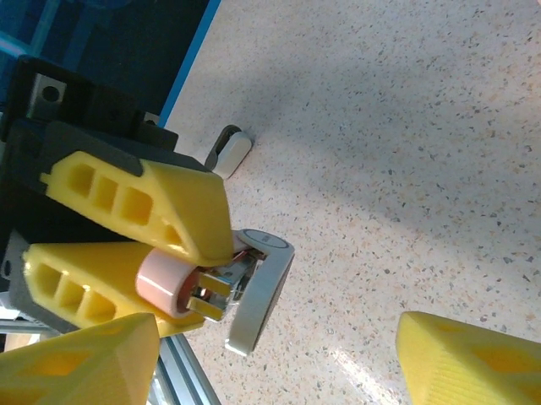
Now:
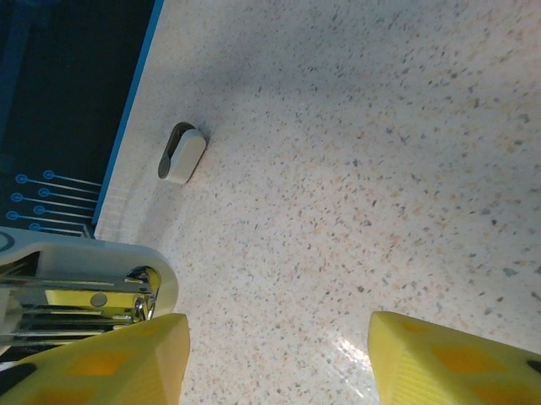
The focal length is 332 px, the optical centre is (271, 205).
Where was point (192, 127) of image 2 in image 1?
[239, 130]
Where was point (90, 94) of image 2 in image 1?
[135, 91]
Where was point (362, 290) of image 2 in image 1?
[388, 272]
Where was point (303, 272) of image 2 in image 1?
[336, 257]
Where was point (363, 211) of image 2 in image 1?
[393, 210]
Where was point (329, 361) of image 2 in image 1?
[355, 328]
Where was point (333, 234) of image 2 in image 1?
[366, 228]
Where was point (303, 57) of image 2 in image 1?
[350, 82]
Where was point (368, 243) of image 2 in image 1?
[397, 235]
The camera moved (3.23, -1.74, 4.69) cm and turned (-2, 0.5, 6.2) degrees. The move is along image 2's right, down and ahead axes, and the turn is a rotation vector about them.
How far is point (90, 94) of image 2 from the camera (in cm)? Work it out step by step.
Same point in image 1: (135, 91)
Lens distortion: small
Corrected for the turn = (135, 91) rotated by (2, -0.5, -6.2) degrees = (118, 93)
Parallax in x = 118 - 90 = 28 px
Pixels from centre = 118 - 271 = -153 px
Depth = (focal length × move right - pixels from centre × move ahead) / parallax = (332 × 3.23 - (-153) × 4.69) / 28 = (1072.36 - (-717.57)) / 28 = 1789.93 / 28 = 63.9 cm
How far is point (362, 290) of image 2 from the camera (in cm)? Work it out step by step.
Same point in image 1: (388, 272)
Lens distortion: small
Corrected for the turn = (388, 272) rotated by (2, -0.5, -6.2) degrees = (390, 247)
Parallax in y = 247 - 290 = -43 px
Pixels from centre = 247 - 205 = 42 px
Depth = (focal length × move down - pixels from centre × move ahead) / parallax = (332 × (-1.74) - 42 × 4.69) / (-43) = (-577.68 - 196.98) / (-43) = -774.66 / (-43) = 18.0 cm
